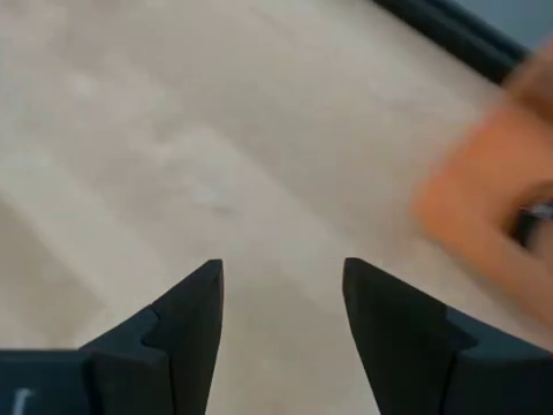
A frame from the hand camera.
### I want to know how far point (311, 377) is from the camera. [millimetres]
229 mm

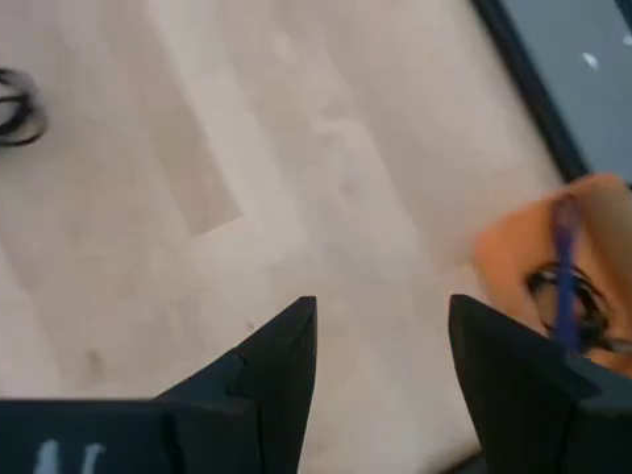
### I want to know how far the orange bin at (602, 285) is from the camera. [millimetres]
388 mm

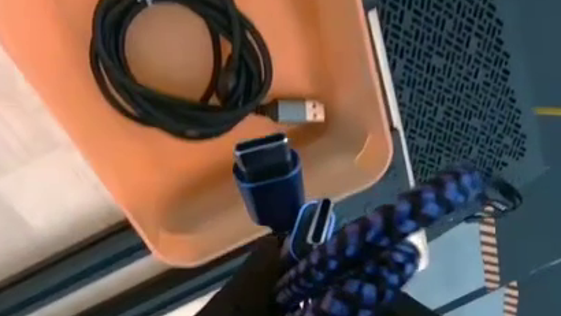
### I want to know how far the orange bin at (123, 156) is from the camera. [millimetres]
220 mm

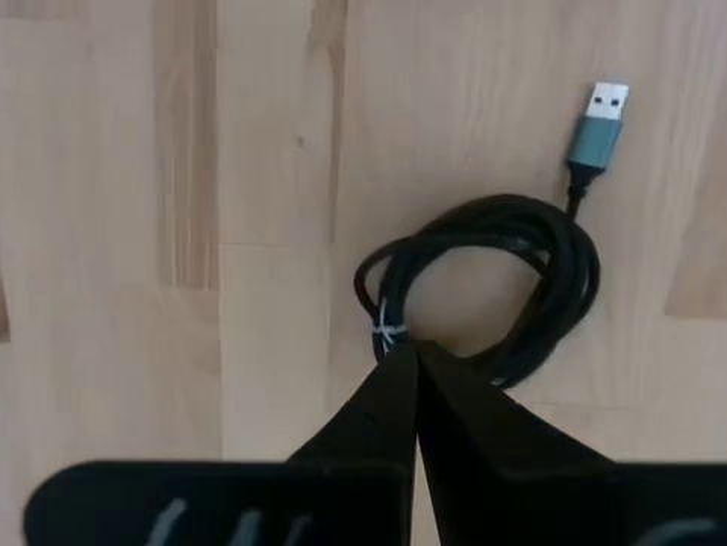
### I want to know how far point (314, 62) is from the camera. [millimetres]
180 mm

